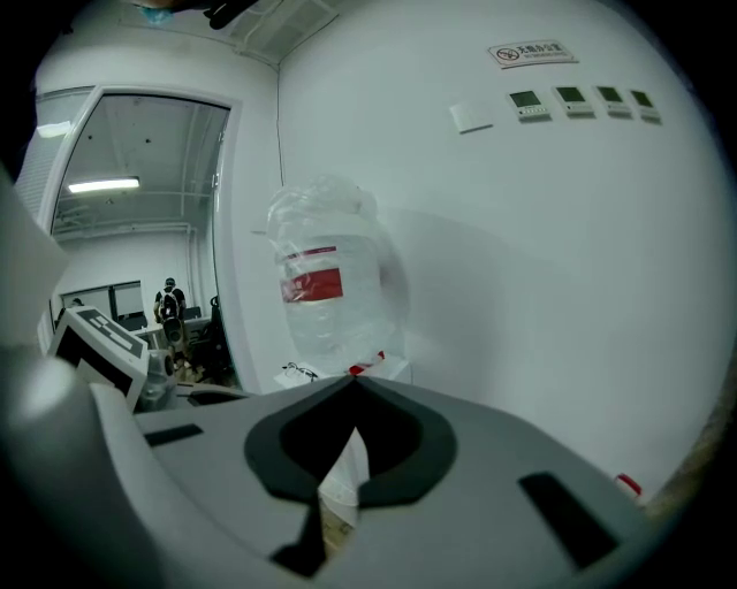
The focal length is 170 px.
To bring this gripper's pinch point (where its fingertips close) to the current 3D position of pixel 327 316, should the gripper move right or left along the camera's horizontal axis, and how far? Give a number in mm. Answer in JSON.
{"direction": "left", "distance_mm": 68}

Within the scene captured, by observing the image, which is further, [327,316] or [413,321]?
[413,321]

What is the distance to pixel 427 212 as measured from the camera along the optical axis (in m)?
0.358

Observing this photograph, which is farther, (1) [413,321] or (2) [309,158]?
(2) [309,158]

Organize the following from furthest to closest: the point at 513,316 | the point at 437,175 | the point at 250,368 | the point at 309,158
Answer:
the point at 250,368
the point at 309,158
the point at 437,175
the point at 513,316

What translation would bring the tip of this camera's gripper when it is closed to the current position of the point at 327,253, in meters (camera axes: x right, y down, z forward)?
(-0.063, -0.125, 0.200)

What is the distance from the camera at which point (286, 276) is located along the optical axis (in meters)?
0.335

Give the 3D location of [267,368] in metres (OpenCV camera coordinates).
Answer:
(-0.508, 0.387, 0.788)

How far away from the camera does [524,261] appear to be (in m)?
0.261

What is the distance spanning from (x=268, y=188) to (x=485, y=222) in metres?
0.952

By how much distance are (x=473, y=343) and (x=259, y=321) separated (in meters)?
0.869

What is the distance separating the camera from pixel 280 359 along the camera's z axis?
0.822m

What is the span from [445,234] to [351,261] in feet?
0.683

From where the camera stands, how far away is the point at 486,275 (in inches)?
12.16

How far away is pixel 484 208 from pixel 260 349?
100.4 centimetres

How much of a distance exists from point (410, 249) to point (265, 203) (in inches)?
31.49

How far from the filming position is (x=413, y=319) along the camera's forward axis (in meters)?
0.420

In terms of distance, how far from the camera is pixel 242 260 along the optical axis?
2.326 feet

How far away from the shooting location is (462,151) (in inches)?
11.17

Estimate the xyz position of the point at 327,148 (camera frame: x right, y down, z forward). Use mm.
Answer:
(-135, -502, 495)

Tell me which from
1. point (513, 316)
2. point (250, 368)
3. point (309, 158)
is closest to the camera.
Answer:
point (513, 316)

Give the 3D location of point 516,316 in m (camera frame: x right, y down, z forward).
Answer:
(0.297, 0.046, 0.282)

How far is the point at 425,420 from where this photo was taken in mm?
62

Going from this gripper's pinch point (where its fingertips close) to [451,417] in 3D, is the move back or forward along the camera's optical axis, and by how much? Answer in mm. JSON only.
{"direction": "back", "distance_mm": 43}

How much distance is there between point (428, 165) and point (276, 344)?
3.100 feet

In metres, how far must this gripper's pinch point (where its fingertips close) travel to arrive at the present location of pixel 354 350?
0.252

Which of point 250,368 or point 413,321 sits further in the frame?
point 250,368
